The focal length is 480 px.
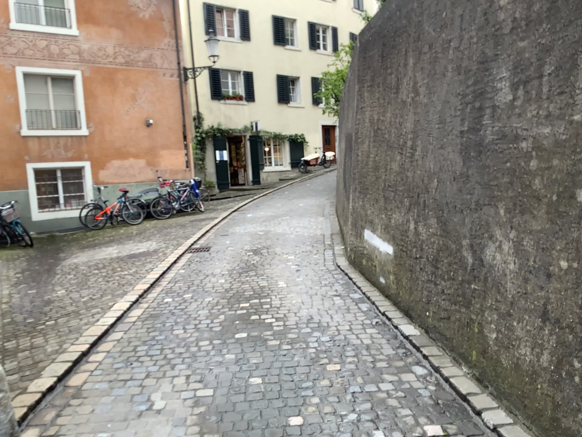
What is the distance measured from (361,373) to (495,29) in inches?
88.2

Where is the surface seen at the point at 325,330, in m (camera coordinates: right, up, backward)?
(0.32, -0.91, -3.91)

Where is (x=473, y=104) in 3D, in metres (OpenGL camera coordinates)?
(1.16, 0.71, -2.97)

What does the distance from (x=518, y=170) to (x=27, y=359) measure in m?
3.51

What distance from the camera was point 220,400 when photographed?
286cm

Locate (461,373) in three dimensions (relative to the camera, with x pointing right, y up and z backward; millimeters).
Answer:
(1083, -953, -2965)

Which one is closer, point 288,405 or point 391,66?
point 288,405

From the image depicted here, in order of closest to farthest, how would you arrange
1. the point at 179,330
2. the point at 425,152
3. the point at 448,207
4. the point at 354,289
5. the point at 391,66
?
1. the point at 448,207
2. the point at 425,152
3. the point at 179,330
4. the point at 391,66
5. the point at 354,289

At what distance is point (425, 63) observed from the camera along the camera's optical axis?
3.70 metres

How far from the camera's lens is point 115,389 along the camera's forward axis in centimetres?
304

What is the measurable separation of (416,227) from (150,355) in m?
2.26

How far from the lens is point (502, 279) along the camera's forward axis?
2.62 meters

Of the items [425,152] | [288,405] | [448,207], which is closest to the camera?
[288,405]

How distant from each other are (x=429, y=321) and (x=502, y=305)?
3.16 ft

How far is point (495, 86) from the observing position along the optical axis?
274cm

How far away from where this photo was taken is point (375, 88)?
16.3ft

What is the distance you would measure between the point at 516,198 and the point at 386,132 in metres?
2.16

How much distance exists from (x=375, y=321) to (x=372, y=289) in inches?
31.7

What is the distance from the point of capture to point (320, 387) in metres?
2.98

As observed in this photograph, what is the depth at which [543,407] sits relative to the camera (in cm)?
227

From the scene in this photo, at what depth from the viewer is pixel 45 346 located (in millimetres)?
3762

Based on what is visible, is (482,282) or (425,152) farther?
(425,152)

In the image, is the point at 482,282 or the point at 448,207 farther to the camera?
the point at 448,207
